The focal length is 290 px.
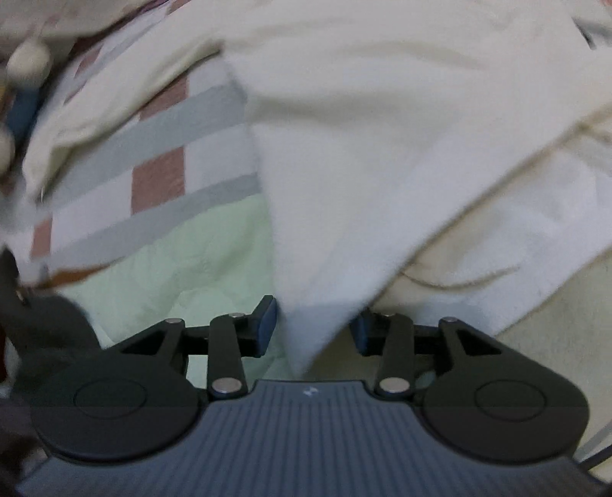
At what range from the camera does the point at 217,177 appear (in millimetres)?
227

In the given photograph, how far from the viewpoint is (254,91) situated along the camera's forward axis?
22.2cm

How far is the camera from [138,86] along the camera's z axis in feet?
0.941

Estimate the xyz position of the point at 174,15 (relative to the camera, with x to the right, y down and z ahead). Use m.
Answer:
(-0.222, -0.371, 0.332)

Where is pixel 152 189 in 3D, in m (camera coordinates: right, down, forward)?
(-0.145, -0.043, 0.238)

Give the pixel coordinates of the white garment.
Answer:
(382,152)

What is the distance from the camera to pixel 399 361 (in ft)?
0.234

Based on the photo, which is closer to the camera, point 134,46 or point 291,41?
point 291,41

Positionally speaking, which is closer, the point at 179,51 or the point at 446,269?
the point at 446,269

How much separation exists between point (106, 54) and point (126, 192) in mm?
362

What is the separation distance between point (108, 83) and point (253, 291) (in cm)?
40.0

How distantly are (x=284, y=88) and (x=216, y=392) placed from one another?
0.730 ft

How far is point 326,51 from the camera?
0.224 meters

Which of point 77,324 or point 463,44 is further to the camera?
point 463,44

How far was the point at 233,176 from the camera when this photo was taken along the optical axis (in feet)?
0.736

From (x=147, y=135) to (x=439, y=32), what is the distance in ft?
1.067

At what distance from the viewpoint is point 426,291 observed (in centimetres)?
13.7

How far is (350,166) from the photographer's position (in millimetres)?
186
